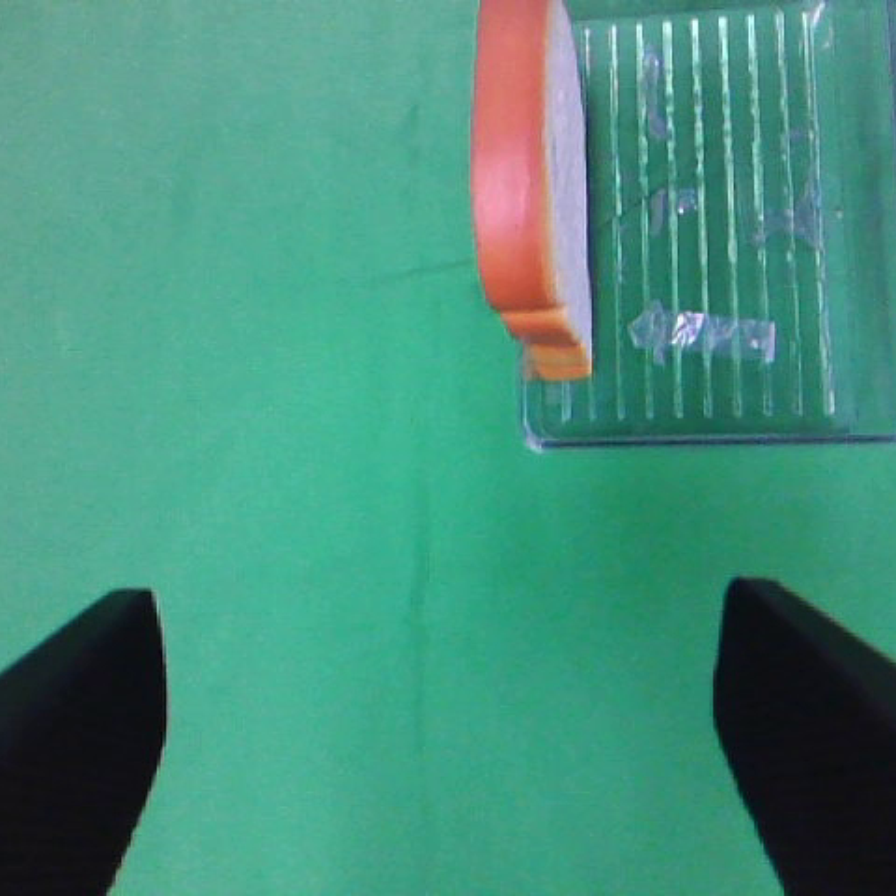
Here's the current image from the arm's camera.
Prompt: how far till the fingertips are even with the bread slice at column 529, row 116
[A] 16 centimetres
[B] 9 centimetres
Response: [A] 16 centimetres

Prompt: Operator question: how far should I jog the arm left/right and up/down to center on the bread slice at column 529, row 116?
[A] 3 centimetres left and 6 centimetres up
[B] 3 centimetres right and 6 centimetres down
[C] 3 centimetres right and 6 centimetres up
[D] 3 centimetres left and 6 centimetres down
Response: [C] 3 centimetres right and 6 centimetres up

